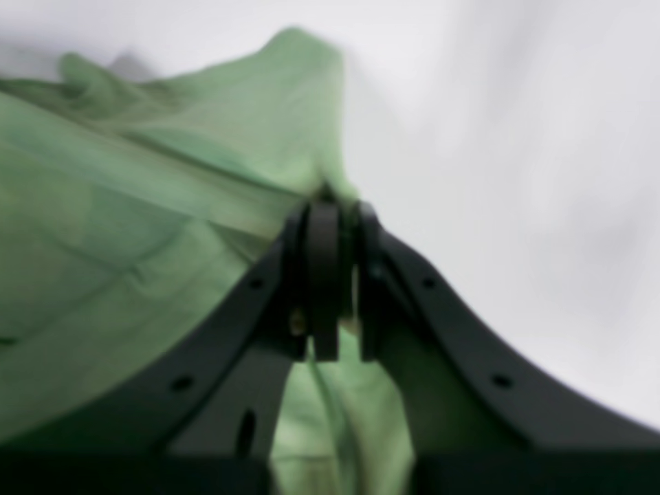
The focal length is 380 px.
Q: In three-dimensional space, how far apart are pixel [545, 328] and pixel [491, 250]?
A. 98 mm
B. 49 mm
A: B
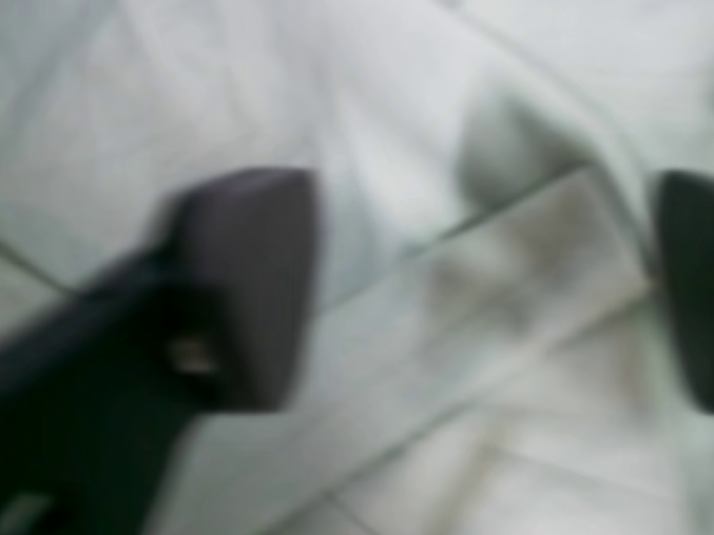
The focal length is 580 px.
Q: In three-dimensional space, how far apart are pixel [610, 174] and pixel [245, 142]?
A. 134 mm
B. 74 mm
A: A
